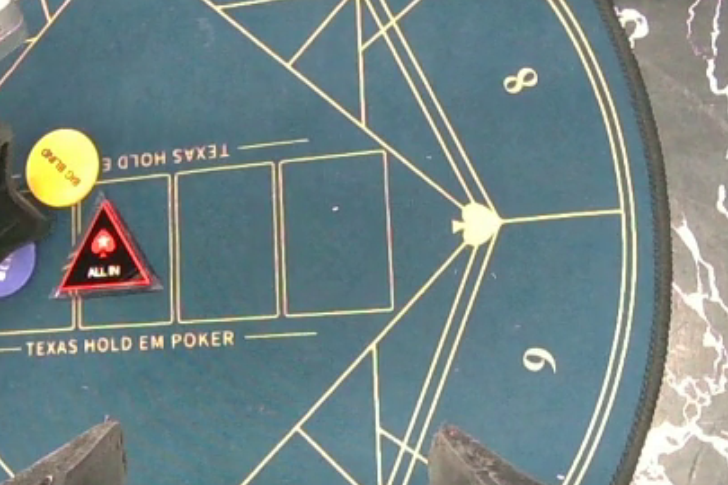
<question>How far past the fingertips, in the pointing direction, is the pale yellow disc, in millimetres?</question>
<answer>286</answer>
<question>which way to nudge the arm for the pale yellow disc, left or right</question>
<answer>left</answer>
<question>Would moving the gripper 490 mm in its pointing direction leave it still before the red-edged black triangle marker?</question>
<answer>No.</answer>
<question>How far do I shift left or right to line up with the red-edged black triangle marker, in millimetres?</question>
<answer>left 99</answer>
